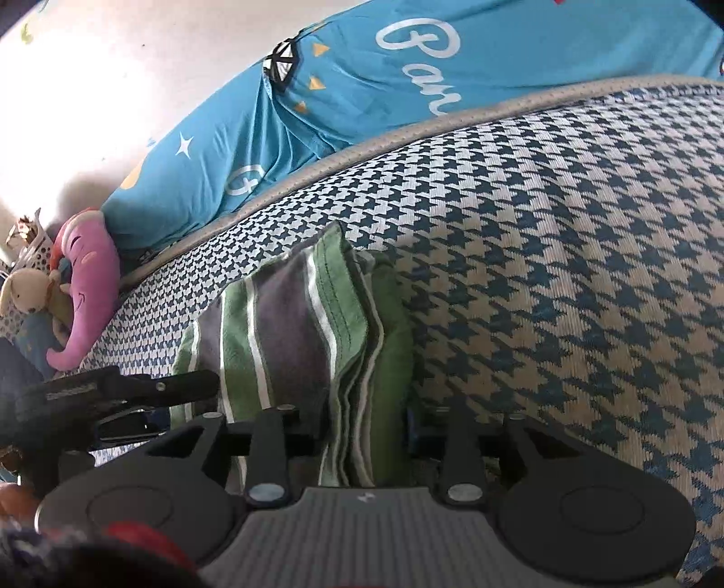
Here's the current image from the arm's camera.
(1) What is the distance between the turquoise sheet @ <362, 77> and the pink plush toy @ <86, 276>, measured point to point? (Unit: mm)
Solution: 576 mm
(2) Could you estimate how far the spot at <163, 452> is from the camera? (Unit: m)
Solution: 0.069 m
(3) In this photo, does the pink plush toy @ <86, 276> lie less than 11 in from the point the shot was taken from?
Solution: No
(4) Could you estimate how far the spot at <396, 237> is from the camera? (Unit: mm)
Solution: 250 mm
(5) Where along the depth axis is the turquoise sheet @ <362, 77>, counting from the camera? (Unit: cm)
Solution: 30.9 cm
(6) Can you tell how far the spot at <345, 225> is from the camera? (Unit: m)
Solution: 0.294 m
